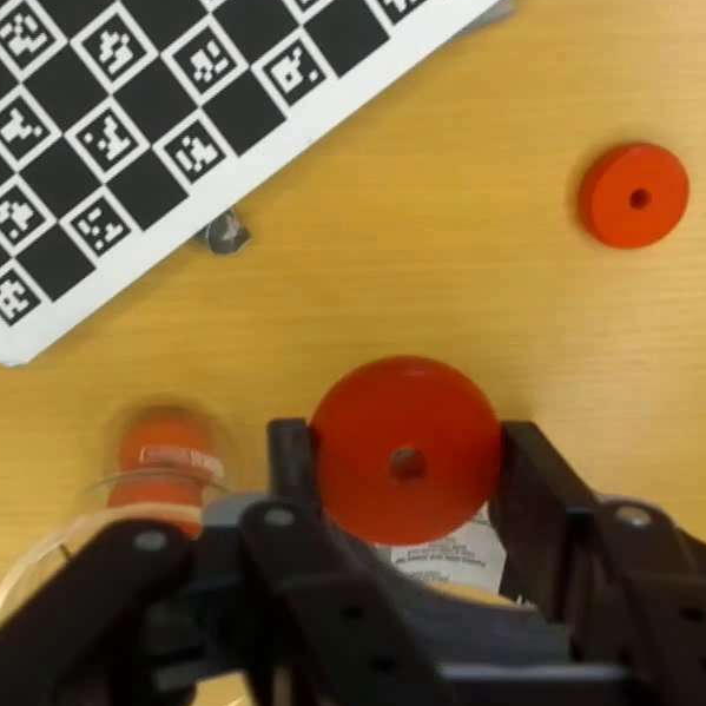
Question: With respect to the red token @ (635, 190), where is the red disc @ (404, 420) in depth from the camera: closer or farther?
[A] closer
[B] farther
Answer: A

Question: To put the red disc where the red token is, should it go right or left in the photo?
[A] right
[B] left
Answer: A

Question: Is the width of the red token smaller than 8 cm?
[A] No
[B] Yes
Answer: B

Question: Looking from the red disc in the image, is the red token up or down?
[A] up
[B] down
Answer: A

